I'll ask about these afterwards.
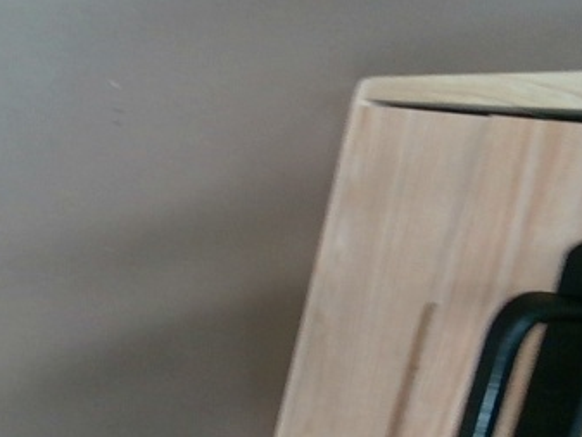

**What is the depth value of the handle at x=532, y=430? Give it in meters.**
0.245m.

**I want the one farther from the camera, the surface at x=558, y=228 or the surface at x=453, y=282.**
The surface at x=453, y=282.

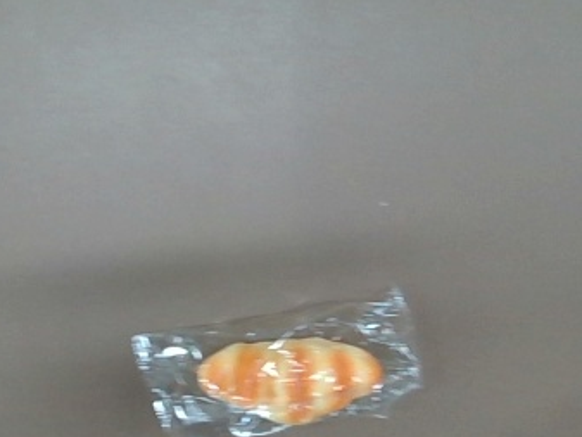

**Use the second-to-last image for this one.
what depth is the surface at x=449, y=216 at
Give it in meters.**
0.328m.

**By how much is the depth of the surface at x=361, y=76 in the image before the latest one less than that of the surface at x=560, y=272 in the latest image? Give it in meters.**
0.070m.

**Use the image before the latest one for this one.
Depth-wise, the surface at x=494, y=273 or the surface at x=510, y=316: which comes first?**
The surface at x=510, y=316.

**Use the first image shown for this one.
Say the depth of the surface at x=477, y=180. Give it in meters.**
0.312m.

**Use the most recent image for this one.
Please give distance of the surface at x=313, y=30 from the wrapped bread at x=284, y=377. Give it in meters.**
0.242m.

